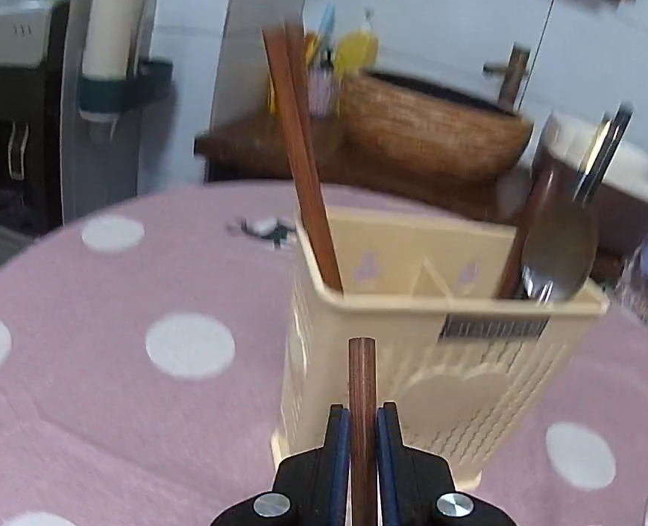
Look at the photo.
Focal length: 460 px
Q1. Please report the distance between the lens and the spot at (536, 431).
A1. around 313 millimetres

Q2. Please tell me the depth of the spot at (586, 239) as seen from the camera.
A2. around 193 millimetres

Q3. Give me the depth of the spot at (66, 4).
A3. around 522 millimetres

